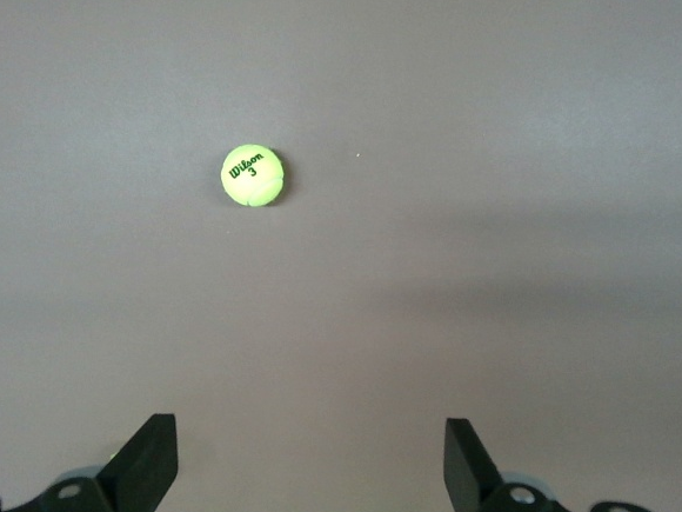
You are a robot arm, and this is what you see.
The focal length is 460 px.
Straight-line range from the fingertips to the ball: 37.5 centimetres.
